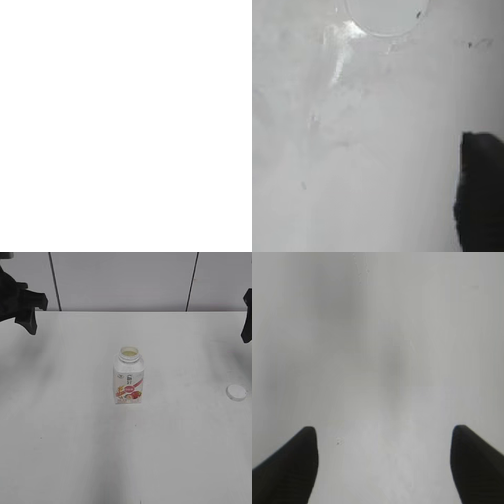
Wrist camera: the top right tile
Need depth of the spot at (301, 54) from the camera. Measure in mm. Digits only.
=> 270
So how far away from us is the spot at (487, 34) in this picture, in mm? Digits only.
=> 260
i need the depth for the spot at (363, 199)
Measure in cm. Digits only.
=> 30.2
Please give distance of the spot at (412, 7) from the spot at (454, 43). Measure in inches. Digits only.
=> 1.1
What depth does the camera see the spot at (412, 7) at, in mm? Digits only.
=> 251
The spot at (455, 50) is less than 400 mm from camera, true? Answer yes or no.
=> Yes.
